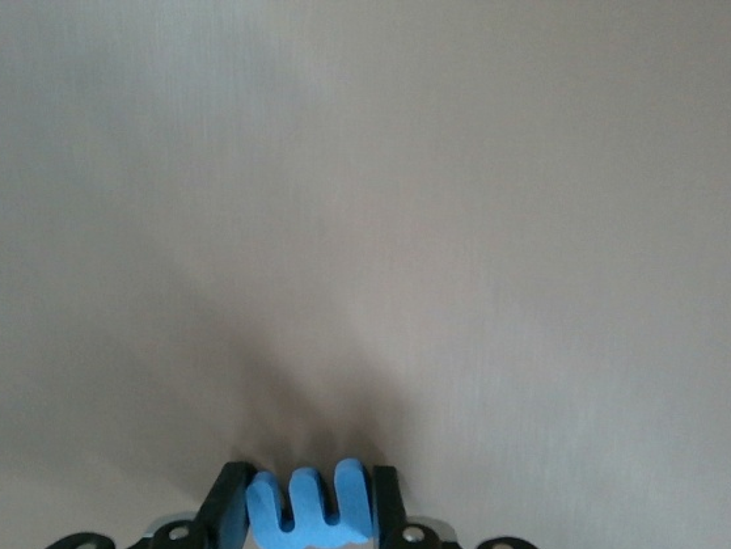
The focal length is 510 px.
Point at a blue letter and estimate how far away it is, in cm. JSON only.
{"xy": [308, 514], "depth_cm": 14.8}
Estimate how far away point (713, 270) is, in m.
0.154
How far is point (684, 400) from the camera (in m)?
0.159
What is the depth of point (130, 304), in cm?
15.1
